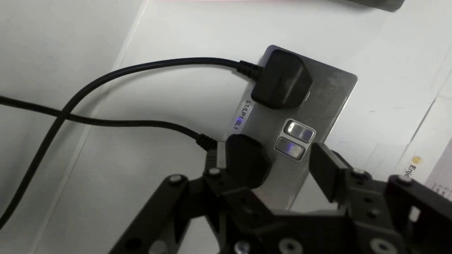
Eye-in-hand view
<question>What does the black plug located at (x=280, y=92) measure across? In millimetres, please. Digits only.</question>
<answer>44</answer>
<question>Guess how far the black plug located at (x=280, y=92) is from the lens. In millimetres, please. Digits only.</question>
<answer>203</answer>
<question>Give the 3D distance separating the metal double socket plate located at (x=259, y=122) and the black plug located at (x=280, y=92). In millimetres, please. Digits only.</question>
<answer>40</answer>
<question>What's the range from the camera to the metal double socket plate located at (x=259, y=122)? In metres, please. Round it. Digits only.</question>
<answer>0.23</answer>
